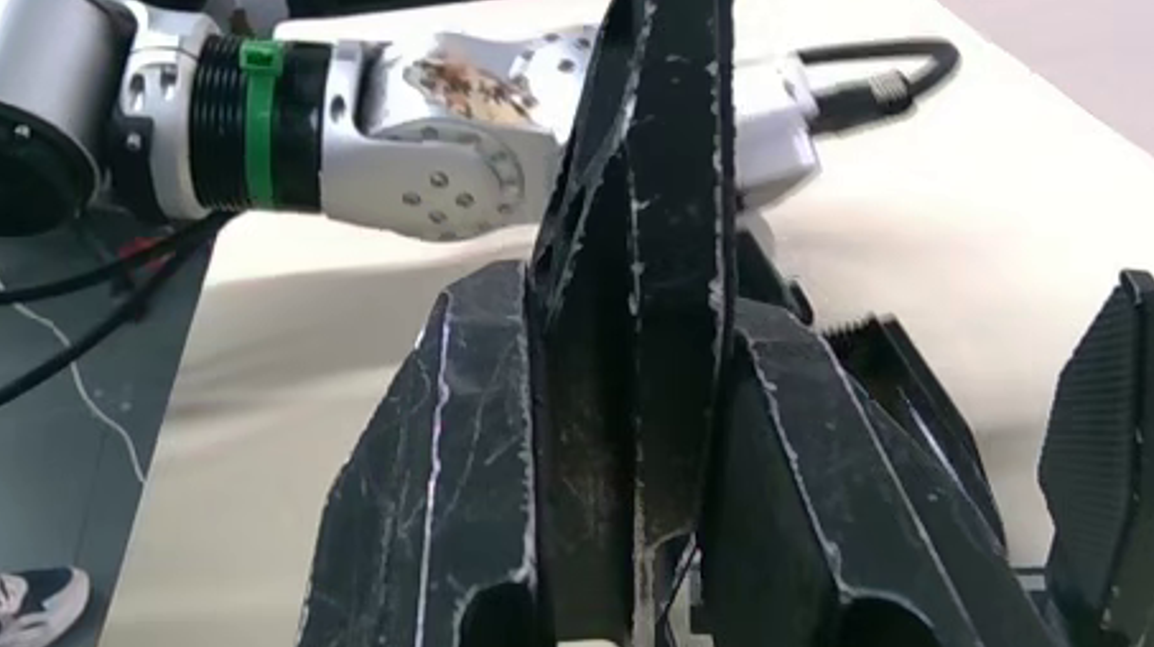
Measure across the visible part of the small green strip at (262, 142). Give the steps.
Real size ≈ 5.1 cm
Edges: (262, 42), (262, 207)
Apparent size = 207 - 42 = 165 px
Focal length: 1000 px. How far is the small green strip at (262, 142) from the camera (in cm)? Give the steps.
Depth = focal length × real size / apparent size = 1000 × 5.1 / 165 = 30.9 cm
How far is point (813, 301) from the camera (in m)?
0.340
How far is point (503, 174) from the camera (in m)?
0.307
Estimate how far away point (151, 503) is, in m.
0.296
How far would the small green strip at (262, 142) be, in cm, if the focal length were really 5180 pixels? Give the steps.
Depth = focal length × real size / apparent size = 5180 × 5.1 / 165 = 160.1 cm
